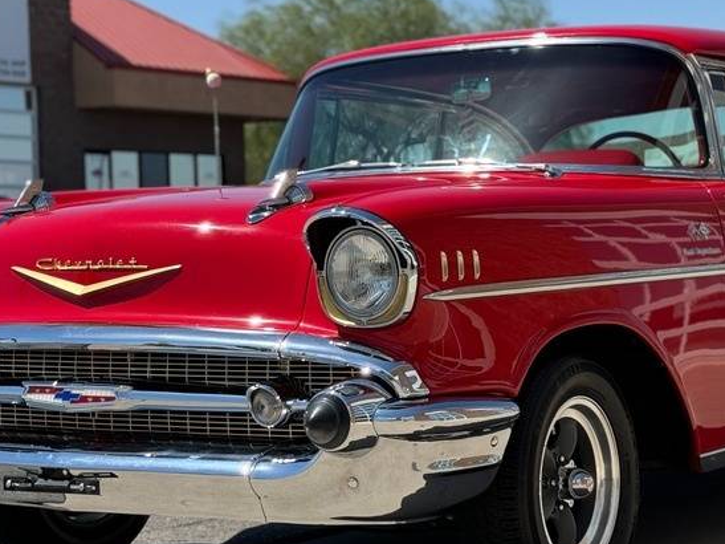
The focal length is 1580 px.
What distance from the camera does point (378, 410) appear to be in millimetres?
3765

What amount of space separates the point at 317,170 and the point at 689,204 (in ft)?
4.31

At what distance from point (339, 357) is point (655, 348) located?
1157mm

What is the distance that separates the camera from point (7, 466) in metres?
4.26

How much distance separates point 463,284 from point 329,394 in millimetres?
459

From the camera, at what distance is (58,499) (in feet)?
13.8

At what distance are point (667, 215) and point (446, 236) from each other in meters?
1.03

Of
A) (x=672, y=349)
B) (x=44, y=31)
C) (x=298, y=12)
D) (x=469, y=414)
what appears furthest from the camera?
(x=298, y=12)

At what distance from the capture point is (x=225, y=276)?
406 centimetres

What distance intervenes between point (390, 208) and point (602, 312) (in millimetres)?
774

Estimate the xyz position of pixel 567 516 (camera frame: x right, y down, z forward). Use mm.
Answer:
(575, 686, 4395)

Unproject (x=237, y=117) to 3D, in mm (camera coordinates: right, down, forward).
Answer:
(-3166, -3933, 40783)

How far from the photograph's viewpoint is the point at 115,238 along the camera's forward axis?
14.1ft

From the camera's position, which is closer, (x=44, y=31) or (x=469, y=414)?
(x=469, y=414)

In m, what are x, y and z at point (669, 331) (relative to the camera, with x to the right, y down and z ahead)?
(0.90, 0.17, 4.58)

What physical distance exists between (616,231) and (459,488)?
3.23 feet

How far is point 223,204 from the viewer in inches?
170

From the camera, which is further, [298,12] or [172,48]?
[298,12]

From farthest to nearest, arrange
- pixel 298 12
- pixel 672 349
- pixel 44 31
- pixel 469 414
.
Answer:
pixel 298 12
pixel 44 31
pixel 672 349
pixel 469 414

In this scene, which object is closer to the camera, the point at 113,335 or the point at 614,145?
the point at 113,335

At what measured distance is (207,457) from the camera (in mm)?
3955

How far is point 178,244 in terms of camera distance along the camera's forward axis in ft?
13.7

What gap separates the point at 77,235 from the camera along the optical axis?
4.37 meters
